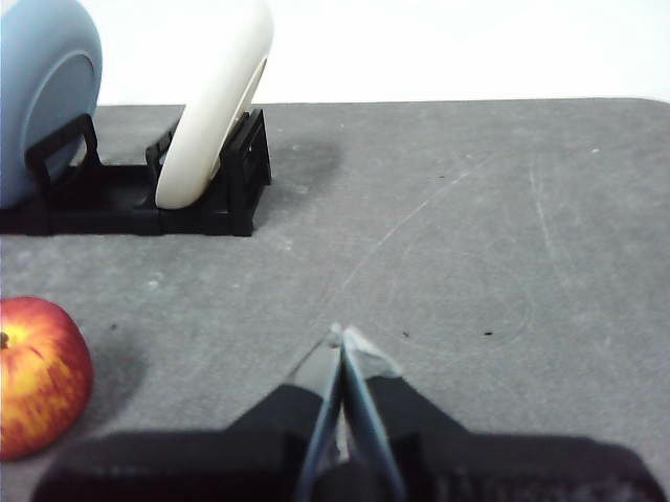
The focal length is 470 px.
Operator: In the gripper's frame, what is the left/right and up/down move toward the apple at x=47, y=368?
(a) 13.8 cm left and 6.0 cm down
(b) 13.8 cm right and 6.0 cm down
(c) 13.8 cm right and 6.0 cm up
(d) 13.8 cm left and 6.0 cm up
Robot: a
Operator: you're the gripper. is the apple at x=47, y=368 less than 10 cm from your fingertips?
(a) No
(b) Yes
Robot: a
